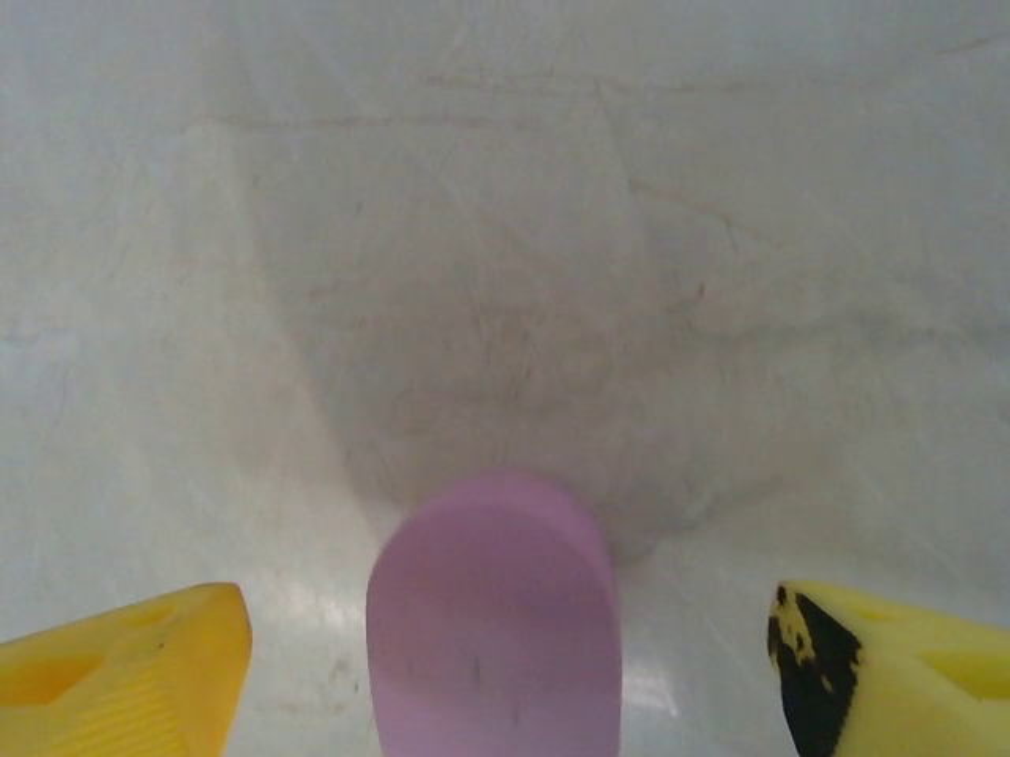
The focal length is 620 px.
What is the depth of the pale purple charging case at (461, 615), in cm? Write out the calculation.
Actual span ≈ 3.9 cm
Opposite edges: (366, 615), (617, 615)
Apparent span = 617 - 366 = 251 px
Depth = focal length × actual span / apparent span = 620 × 3.9 / 251 = 9.6 cm
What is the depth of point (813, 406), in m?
0.106
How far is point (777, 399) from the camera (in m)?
0.106
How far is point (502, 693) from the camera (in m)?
0.093
